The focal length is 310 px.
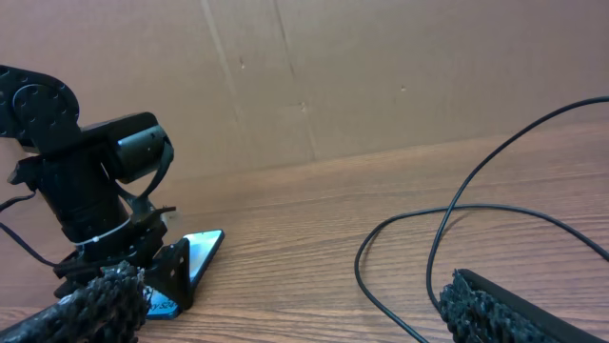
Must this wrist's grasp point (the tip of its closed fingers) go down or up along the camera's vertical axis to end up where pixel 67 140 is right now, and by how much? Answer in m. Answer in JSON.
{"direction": "up", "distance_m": 0.062}

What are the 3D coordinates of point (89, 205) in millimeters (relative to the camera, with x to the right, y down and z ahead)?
(-208, 34, 300)

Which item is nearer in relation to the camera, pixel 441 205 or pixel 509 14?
pixel 441 205

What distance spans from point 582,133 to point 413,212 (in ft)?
1.03

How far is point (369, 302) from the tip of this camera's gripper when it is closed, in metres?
0.24

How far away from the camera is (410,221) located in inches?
15.67

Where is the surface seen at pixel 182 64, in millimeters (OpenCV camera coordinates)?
(-250, -221, 643)

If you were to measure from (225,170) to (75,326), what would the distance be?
0.68 meters

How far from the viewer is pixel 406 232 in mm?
383

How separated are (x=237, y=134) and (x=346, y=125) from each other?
0.24 m

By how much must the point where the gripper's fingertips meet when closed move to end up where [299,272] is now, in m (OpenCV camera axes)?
(-0.003, 0.088, 0.275)

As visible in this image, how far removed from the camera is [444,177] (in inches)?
18.44

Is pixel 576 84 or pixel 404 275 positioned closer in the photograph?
pixel 404 275

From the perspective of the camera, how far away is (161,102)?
0.69m

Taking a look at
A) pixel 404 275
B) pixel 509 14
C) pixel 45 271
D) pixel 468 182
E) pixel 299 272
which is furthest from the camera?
pixel 45 271

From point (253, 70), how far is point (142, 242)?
40.1cm

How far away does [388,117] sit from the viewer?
0.58 meters

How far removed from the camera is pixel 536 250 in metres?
0.31

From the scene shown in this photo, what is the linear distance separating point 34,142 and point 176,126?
0.47 m

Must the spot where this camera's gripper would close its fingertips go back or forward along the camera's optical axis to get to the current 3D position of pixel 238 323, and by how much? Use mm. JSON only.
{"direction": "forward", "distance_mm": 230}

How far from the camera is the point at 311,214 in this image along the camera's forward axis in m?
0.47

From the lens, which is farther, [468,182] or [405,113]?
[405,113]

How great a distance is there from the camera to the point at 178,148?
2.419 ft

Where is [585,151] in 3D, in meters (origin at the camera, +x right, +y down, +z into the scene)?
(0.399, -0.027, 0.431)

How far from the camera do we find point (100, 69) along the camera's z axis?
70.0cm

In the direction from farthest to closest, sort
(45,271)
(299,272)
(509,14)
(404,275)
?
(45,271)
(509,14)
(299,272)
(404,275)

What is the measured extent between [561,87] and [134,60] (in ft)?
2.65
